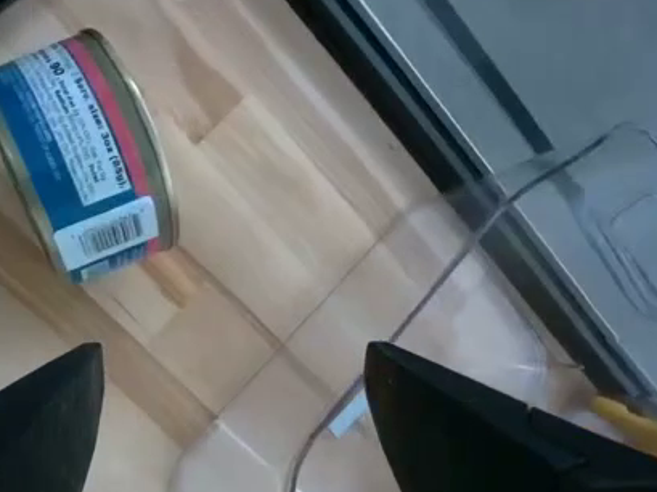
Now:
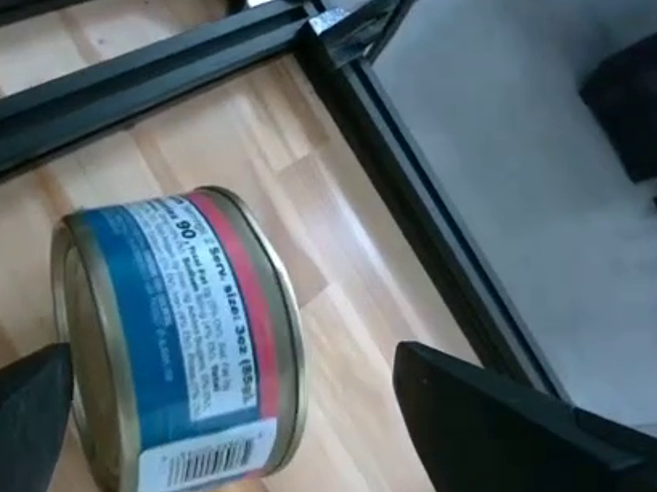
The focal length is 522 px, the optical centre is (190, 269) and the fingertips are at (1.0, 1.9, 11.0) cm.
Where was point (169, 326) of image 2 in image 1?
[51, 141]
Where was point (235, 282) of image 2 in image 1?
[96, 101]
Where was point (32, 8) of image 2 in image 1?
out of view
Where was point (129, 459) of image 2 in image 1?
[48, 239]
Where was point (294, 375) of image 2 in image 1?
[156, 162]
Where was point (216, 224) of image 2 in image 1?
[80, 59]
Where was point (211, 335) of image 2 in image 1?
[83, 142]
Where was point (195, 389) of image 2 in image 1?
[80, 183]
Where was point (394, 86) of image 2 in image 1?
out of view
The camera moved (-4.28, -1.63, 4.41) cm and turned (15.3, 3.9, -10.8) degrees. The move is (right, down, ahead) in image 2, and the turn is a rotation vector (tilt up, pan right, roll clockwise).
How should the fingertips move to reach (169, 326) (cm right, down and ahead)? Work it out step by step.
Same point in image 1: (51, 141)
Lens distortion: small
Corrected for the turn = (51, 141) rotated by (-15.3, -3.9, 10.8) degrees = (31, 255)
Disparity in x = 31 - 169 = -138 px
Pixels from centre = 31 - 190 = -159 px
Depth = (focal length × move right - pixels from centre × move ahead) / disparity = (522 × (-4.28) - (-159) × 4.41) / (-138) = (-2234.16 - (-701.19)) / (-138) = -1532.97 / (-138) = 11.1 cm
Right of the camera = (x - centre x) × depth / focal length = (169 - 190) × 11.1 / 522 = -0.4 cm
Down from the camera = (y - centre y) × depth / focal length = (326 - 269) × 11.1 / 522 = 1.2 cm
From the fingertips = (right, down, depth) - fingertips = (-0.4, 1.2, 11.1) - (1.0, 1.9, 11.0) = (-1.4, -0.7, 0.1) cm
Between the fingers? yes
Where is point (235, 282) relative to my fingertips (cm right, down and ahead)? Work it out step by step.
Same point in image 1: (96, 101)
Lens distortion: small
Corrected for the turn = (96, 101) rotated by (-15.3, -3.9, 10.8) degrees = (84, 227)
Disparity in x = 84 - 235 = -151 px
Pixels from centre = 84 - 190 = -106 px
Depth = (focal length × move right - pixels from centre × move ahead) / disparity = (522 × (-4.28) - (-106) × 4.41) / (-151) = (-2234.16 - (-467.46)) / (-151) = -1766.7 / (-151) = 11.7 cm
Right of the camera = (x - centre x) × depth / focal length = (235 - 190) × 11.7 / 522 = 1.0 cm
Down from the camera = (y - centre y) × depth / focal length = (282 - 269) × 11.7 / 522 = 0.3 cm
From the fingertips = (right, down, depth) - fingertips = (1.0, 0.3, 11.7) - (1.0, 1.9, 11.0) = (0.0, -1.6, 0.7) cm
Between the fingers? maybe
